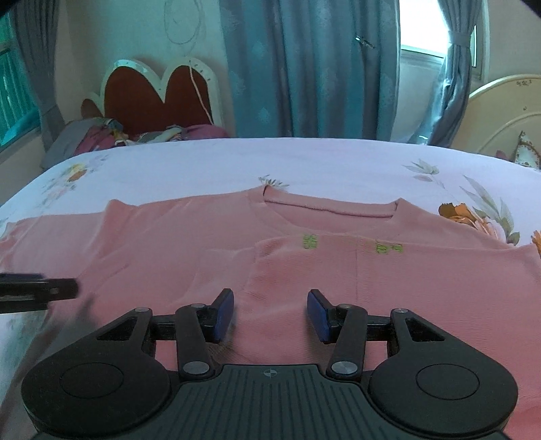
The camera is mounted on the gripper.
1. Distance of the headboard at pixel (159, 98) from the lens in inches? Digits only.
51.1
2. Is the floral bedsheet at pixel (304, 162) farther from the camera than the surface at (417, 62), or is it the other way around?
surface at (417, 62)
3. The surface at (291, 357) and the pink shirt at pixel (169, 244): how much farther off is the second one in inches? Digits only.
4.1
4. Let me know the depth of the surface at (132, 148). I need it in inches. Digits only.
21.4
